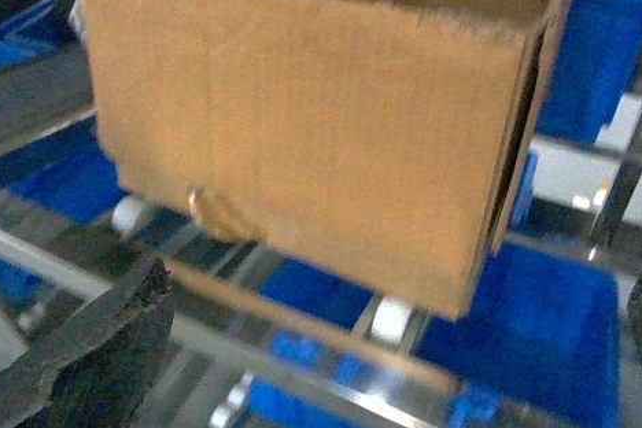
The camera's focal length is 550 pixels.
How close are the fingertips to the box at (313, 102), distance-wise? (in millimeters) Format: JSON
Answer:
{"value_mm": 233}
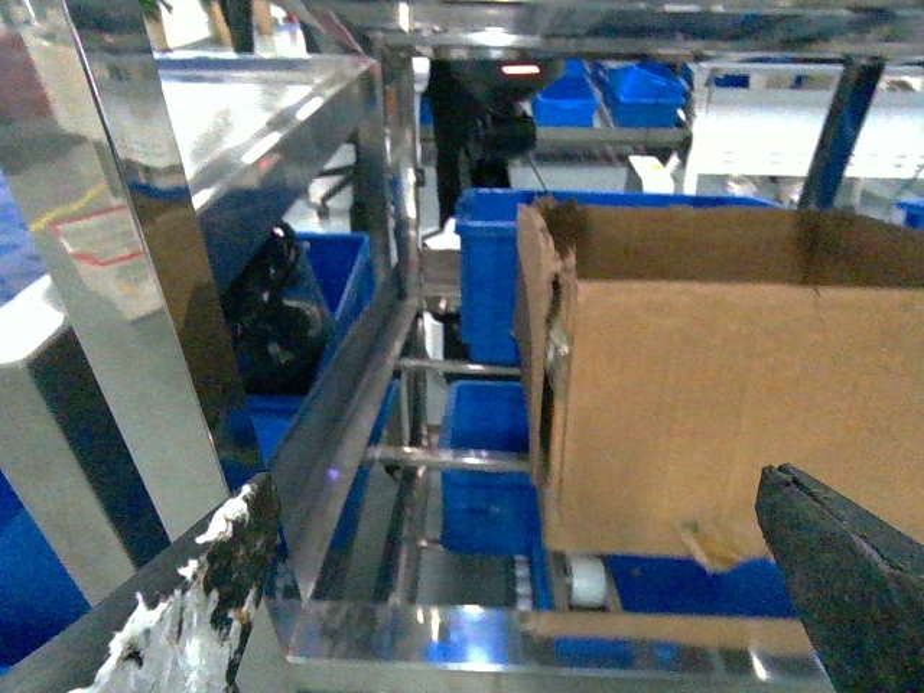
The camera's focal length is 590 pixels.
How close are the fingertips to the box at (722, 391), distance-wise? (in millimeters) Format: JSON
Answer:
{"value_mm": 261}
